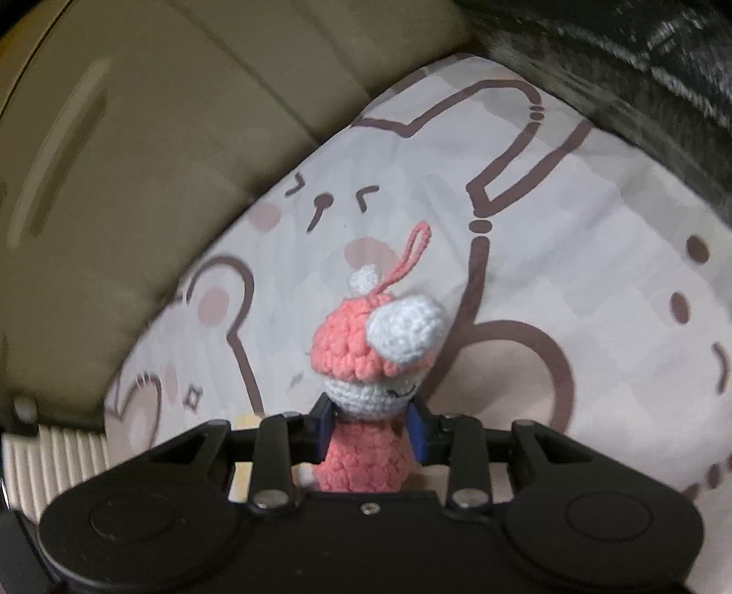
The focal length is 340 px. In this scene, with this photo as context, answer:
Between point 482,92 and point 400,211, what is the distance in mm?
141

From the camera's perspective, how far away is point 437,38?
255mm

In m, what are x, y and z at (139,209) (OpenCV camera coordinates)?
(-0.231, -0.108, 0.270)

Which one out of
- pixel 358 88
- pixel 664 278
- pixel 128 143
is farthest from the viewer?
pixel 358 88

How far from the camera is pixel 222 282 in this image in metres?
0.32

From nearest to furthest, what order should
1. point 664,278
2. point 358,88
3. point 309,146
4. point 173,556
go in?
point 173,556 < point 664,278 < point 358,88 < point 309,146

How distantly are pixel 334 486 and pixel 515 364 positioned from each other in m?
0.11

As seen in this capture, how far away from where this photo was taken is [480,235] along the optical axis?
20.6 cm

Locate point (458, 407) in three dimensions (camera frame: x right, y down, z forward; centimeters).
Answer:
(4.7, 5.0, 18.1)

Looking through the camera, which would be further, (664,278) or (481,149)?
(481,149)

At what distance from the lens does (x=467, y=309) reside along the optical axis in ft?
0.64

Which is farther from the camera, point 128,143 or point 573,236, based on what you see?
point 128,143

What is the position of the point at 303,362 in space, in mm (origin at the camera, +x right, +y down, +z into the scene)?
(-50, 32, 243)

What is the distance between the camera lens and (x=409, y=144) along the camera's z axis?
10.09 inches

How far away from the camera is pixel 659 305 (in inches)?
5.55

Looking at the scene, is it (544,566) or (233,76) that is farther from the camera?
(233,76)

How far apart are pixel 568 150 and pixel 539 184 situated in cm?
4.2

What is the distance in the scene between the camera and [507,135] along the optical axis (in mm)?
219

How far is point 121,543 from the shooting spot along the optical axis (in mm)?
34

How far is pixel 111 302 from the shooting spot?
13.02 inches

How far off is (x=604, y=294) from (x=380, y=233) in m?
0.16

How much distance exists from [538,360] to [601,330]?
40mm

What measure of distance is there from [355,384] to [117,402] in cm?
46.0
